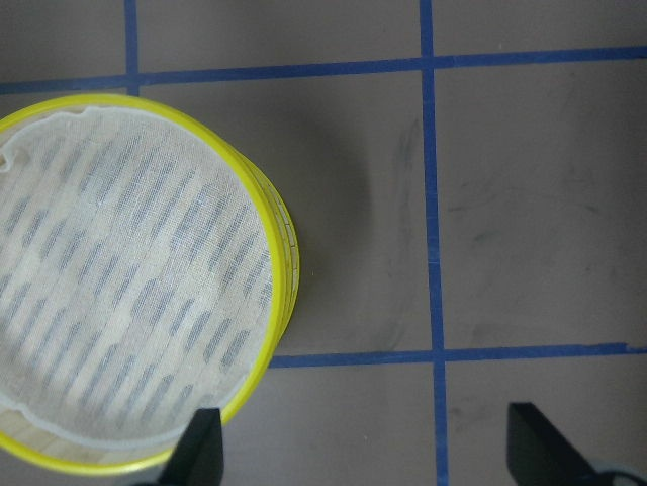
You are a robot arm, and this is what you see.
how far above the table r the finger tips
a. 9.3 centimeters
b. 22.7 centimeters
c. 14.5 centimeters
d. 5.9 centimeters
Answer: b.
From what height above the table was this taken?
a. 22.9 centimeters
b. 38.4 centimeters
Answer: b.
